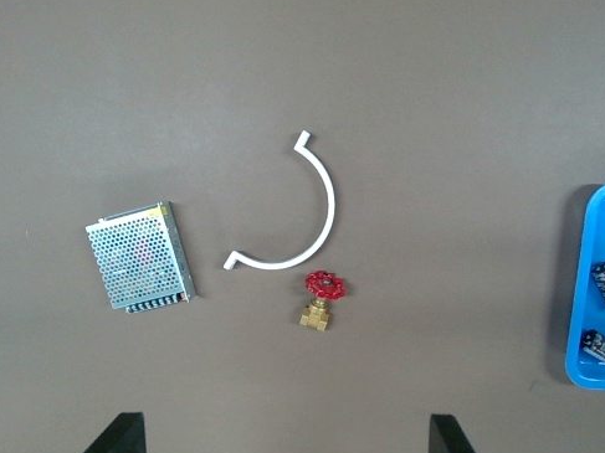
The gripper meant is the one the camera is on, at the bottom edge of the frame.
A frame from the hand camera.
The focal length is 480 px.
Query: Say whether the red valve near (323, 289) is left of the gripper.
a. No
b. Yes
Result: a. No
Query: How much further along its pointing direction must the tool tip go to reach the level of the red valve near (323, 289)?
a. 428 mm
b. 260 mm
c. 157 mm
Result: a. 428 mm
